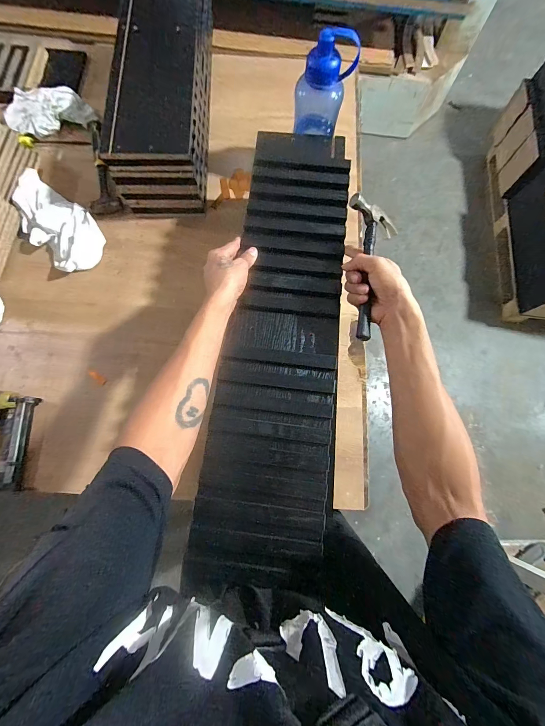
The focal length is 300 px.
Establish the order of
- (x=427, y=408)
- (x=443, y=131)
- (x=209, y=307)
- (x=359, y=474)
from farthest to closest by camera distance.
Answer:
(x=443, y=131), (x=359, y=474), (x=209, y=307), (x=427, y=408)

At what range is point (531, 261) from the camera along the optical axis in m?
1.562

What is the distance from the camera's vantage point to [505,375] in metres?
1.670

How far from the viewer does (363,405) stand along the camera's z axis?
2.089 feet

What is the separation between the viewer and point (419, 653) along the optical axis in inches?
10.96

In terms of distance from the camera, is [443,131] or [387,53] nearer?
[387,53]

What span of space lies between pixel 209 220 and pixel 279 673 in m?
0.815

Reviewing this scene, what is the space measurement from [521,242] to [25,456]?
2296 mm

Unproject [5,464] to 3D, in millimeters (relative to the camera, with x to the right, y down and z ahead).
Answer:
(-507, 193, 568)

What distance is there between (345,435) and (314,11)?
6.670 feet

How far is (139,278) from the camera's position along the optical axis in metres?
0.704

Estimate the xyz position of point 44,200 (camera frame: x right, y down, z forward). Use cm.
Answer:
(-55.5, -39.5, 72.7)

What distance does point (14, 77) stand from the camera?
863mm

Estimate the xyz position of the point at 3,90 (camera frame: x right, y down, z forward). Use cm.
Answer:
(-76.2, -77.3, 84.5)

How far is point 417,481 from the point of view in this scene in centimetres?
35.1

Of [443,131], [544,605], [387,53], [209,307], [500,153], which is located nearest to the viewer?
[209,307]

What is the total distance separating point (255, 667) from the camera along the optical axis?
0.652ft

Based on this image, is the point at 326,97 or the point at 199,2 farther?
the point at 199,2

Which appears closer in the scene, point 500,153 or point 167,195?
point 167,195

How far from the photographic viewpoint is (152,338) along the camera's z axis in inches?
26.43

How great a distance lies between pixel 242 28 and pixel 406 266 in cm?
139.4

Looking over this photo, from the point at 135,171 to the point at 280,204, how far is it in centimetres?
34.2

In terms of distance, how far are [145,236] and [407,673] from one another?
0.852 m
